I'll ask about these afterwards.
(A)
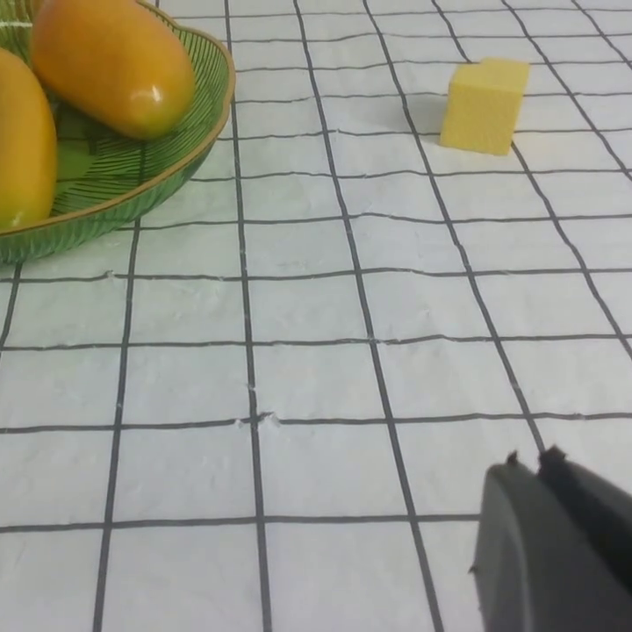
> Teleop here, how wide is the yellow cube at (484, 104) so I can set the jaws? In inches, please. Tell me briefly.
I'd put it at 1.4 in.
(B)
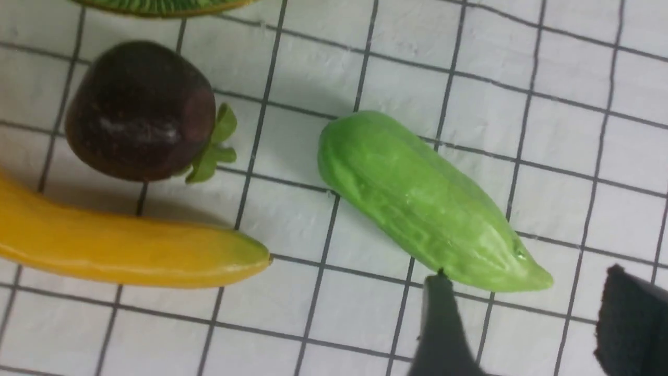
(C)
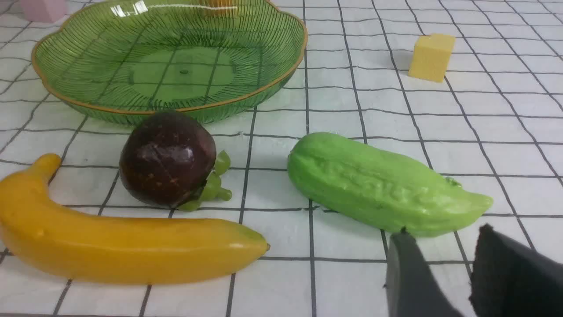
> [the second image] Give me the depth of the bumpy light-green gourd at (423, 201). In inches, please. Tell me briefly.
Maybe 8.4 in.
